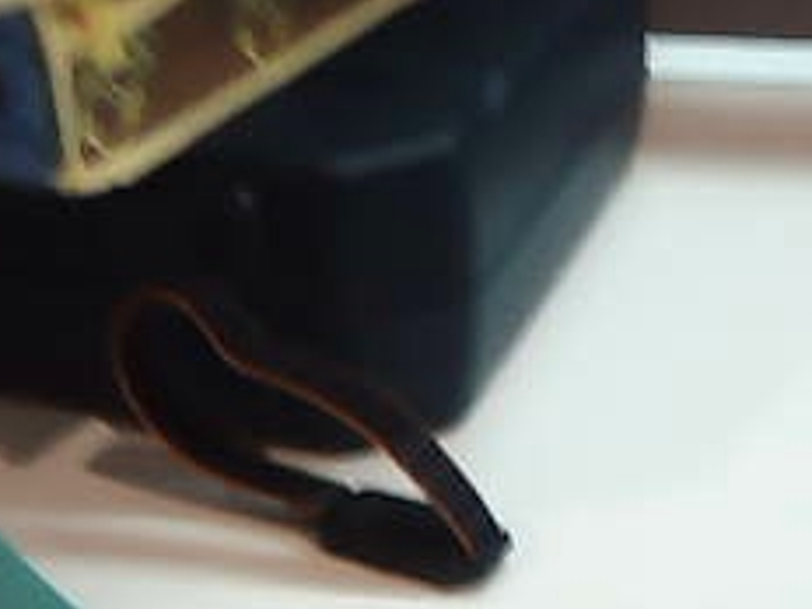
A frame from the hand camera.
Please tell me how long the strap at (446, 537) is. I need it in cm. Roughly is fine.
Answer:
12
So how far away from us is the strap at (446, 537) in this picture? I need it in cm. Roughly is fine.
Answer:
40
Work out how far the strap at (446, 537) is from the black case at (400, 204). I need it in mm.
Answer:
89
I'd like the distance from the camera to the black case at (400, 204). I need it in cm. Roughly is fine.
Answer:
42
